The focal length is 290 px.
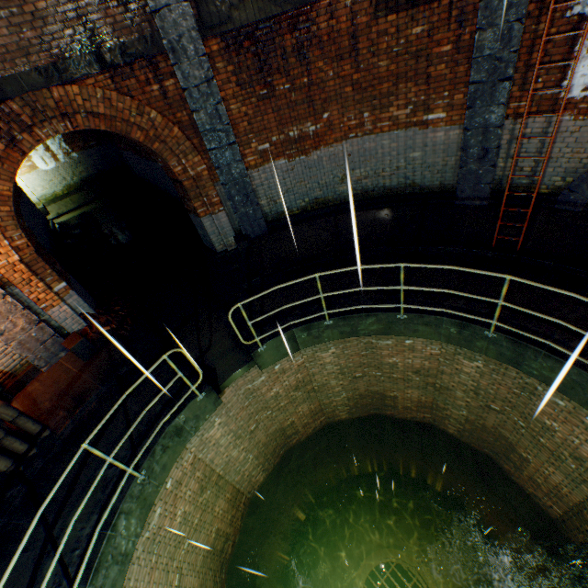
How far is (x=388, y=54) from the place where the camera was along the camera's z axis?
5691mm

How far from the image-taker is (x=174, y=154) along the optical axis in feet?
21.3

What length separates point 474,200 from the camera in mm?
6770

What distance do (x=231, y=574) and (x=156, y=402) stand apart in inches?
224

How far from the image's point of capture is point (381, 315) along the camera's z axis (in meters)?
5.78

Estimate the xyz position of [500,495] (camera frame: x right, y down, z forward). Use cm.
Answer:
(588, 575, 838)

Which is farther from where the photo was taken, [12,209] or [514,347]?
[12,209]

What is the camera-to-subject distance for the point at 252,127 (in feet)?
21.7

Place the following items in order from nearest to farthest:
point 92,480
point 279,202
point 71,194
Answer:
point 92,480, point 279,202, point 71,194

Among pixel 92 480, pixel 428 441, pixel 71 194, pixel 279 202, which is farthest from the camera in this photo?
pixel 71 194

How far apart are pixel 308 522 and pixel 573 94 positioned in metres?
15.2

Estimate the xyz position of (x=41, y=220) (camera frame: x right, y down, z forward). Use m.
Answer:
(-10.67, -3.13, 12.44)

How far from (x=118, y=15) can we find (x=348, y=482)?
1607 centimetres

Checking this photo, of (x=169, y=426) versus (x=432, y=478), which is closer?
(x=169, y=426)

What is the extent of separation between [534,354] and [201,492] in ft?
22.7

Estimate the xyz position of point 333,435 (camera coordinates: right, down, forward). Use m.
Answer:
(1.35, 4.87, 10.15)

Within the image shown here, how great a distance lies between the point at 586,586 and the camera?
6.16m

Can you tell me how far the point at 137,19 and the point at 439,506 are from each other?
672 inches

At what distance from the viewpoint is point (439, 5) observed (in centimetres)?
505

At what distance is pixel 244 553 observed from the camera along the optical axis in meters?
8.24

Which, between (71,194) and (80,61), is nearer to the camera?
(80,61)

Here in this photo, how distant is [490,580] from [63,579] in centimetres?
1301

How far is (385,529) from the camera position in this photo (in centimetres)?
1200
